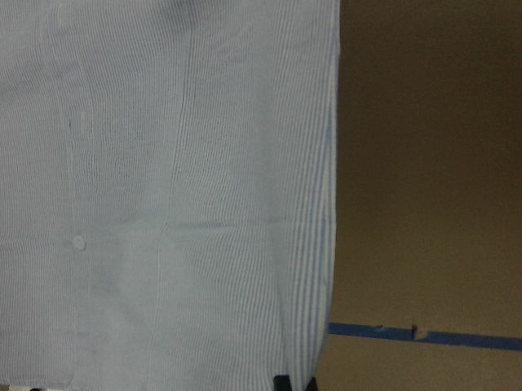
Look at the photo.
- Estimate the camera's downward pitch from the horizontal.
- 74°.
